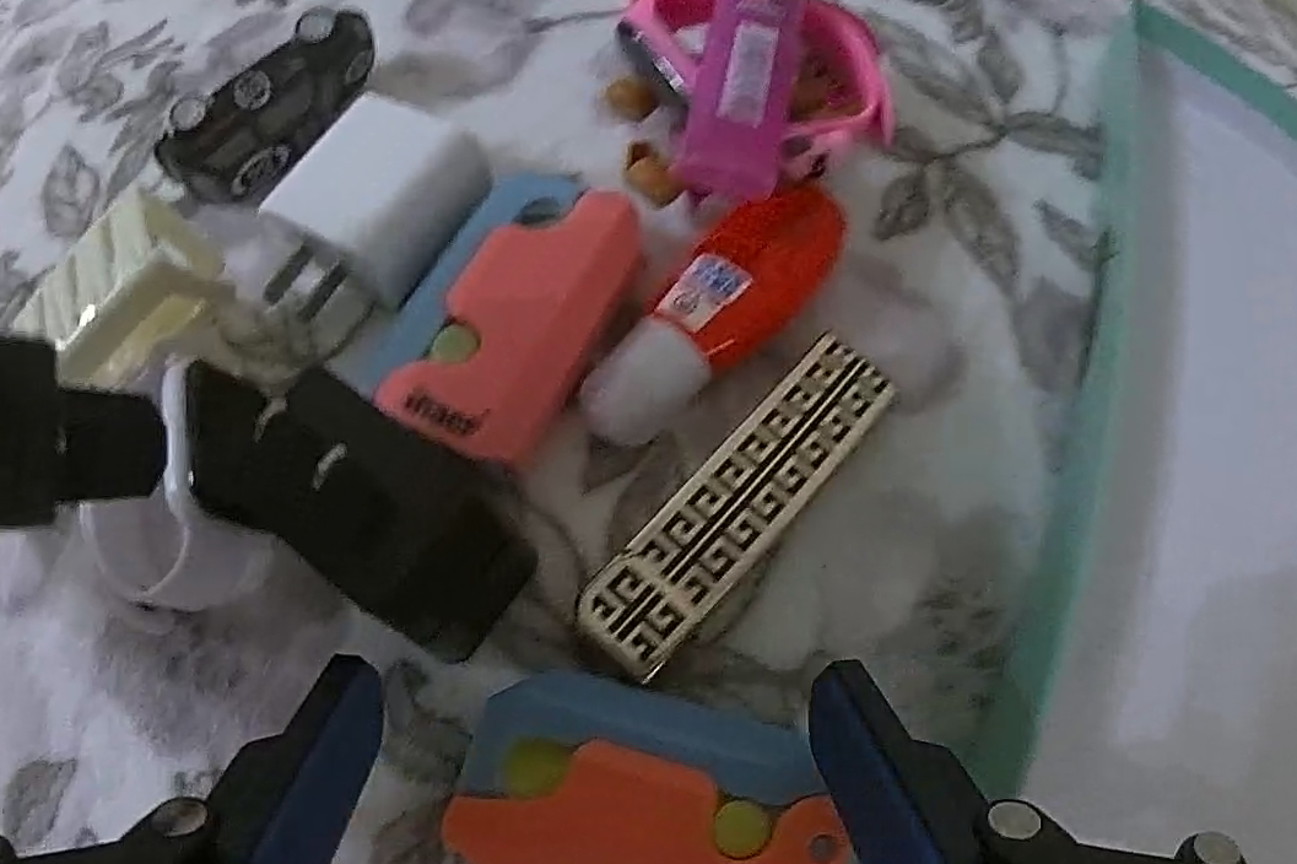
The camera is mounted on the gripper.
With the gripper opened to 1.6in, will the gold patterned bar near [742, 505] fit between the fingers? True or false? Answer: True
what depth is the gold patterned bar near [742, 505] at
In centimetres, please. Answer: Approximately 14.1cm
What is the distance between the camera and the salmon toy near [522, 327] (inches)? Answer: Approximately 6.0in
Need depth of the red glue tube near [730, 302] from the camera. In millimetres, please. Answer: Approximately 152mm
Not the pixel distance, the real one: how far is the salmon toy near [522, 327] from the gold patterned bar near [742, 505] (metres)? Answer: Approximately 0.057m
